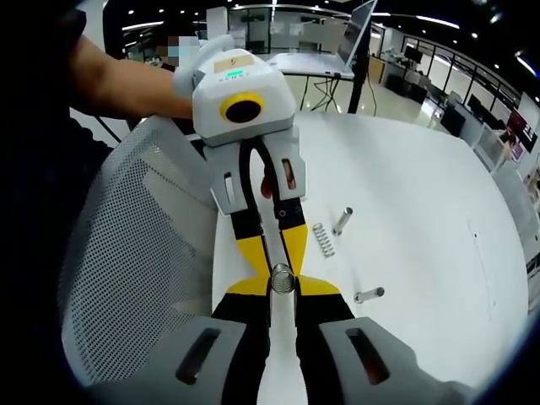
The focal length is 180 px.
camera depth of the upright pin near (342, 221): 22.9 cm
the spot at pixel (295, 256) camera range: 13.7 cm
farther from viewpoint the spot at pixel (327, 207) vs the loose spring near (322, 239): the spot at pixel (327, 207)
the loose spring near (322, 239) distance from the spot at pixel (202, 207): 22.2 cm
